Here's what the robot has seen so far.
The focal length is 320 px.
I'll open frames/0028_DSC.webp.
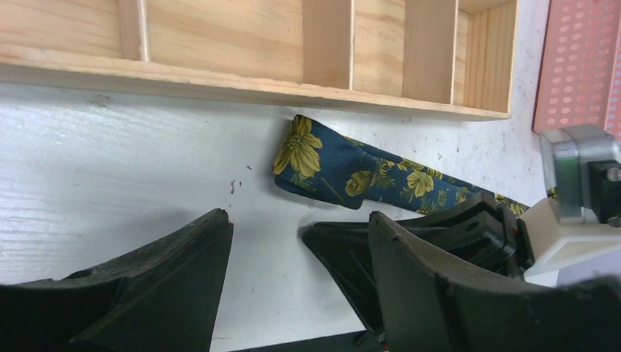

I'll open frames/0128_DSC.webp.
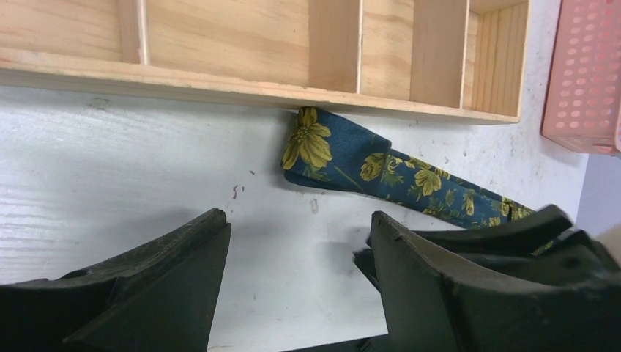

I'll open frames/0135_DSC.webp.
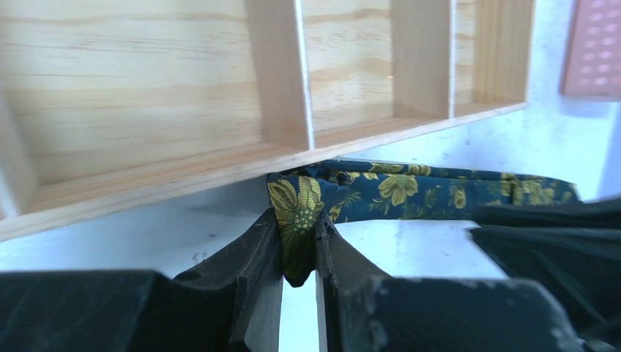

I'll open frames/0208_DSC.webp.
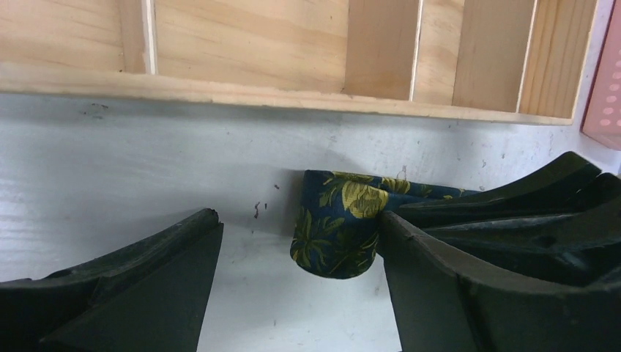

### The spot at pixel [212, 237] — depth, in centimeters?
13.6 cm.

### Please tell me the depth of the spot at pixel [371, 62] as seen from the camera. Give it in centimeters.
16.0 cm.

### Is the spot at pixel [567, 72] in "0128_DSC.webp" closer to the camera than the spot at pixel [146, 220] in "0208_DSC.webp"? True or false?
False.

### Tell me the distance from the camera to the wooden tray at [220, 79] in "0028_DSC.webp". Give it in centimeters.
13.7 cm.

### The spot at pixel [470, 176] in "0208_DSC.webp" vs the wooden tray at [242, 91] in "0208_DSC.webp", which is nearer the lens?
The wooden tray at [242, 91] in "0208_DSC.webp".

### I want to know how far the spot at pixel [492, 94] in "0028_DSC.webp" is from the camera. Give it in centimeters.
32.2 cm.

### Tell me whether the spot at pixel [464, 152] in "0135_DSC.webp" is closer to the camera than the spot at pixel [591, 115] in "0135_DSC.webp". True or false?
True.

